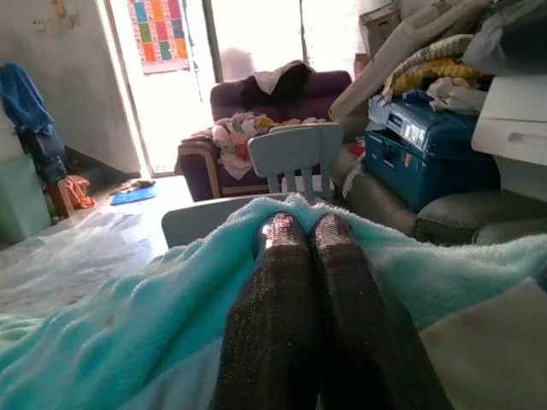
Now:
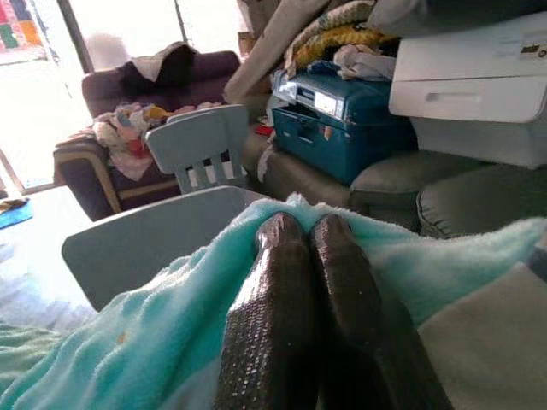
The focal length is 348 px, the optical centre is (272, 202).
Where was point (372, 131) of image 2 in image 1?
[450, 164]
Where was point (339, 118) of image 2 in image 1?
[420, 147]
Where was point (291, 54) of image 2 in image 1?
[391, 81]
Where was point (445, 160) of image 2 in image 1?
[523, 203]
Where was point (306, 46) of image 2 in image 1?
[405, 75]
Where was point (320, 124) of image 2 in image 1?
[403, 150]
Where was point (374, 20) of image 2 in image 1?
[467, 56]
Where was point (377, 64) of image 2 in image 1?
[470, 98]
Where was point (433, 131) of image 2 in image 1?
[517, 172]
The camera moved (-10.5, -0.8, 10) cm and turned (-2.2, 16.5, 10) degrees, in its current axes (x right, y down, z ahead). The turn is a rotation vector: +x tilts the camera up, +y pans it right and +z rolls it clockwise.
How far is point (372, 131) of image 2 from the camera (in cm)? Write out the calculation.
Match in image 1: (450, 164)
Lens distortion: small
With the camera's turn undone = (450, 164) rotated by (2.2, -16.5, -10) degrees = (329, 135)
Parallax in x = 329 - 372 = -43 px
Pixels from centre = 329 - 272 = 57 px
Depth = (focal length · move right - pixels from centre · move ahead) / parallax = (348 · (-10.5) - 57 · 10) / (-43) = (-3654 - 570) / (-43) = -4224 / (-43) = 98.2 cm
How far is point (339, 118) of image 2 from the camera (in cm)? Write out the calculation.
Match in image 1: (420, 147)
Lens distortion: small
With the camera's turn undone = (420, 147) rotated by (2.2, -16.5, -10) degrees = (301, 123)
Parallax in x = 301 - 339 = -38 px
Pixels from centre = 301 - 272 = 29 px
Depth = (focal length · move right - pixels from centre · move ahead) / parallax = (348 · (-10.5) - 29 · 10) / (-38) = (-3654 - 290) / (-38) = -3944 / (-38) = 103.8 cm
